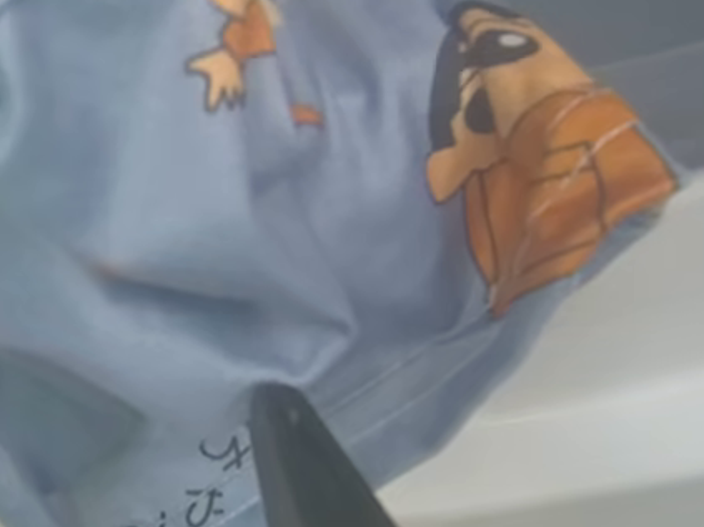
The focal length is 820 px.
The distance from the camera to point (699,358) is 16.6cm.
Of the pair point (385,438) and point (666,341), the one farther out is point (666,341).
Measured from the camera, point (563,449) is 17.4cm away.
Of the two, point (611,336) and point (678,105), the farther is point (611,336).
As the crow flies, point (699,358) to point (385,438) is 6.9cm.
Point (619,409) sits 17.2cm from the camera.
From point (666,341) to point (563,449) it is 2.9cm.
